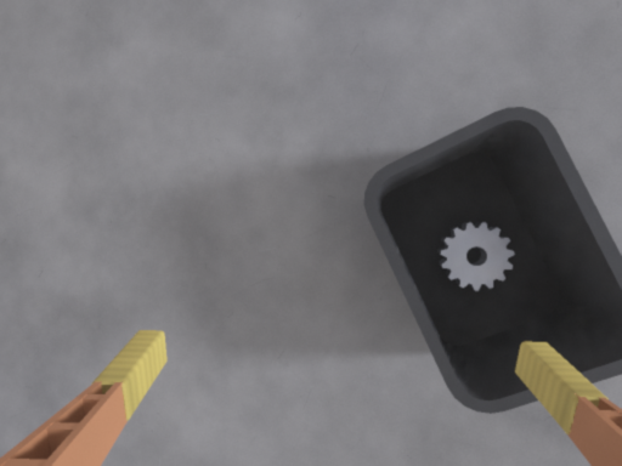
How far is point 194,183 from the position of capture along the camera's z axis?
9.80 inches

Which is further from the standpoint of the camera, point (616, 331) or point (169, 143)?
point (169, 143)

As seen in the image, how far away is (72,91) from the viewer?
0.269 m

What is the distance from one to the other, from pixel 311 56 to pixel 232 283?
0.156 metres

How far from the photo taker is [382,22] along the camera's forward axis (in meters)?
0.219

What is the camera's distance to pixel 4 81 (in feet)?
0.926

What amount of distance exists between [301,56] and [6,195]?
255 mm

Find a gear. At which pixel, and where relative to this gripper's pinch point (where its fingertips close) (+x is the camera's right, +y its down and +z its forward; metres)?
(487,259), offset (0.085, -0.022, 0.083)

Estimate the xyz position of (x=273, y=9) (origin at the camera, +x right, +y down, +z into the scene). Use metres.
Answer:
(-0.024, -0.145, 0.233)

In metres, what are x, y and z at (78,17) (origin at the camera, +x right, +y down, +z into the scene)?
(-0.171, -0.159, 0.266)

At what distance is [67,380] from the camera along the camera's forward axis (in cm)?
27.7

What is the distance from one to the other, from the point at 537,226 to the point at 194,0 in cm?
25.6

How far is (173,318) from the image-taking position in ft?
0.838

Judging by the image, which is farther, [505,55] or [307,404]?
[307,404]

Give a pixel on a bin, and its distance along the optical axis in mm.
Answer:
(548,259), 192 mm

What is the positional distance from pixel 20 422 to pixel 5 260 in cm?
13.0

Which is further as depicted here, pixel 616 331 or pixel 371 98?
pixel 371 98

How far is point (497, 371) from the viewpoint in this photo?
166 mm

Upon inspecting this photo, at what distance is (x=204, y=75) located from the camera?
9.65 inches
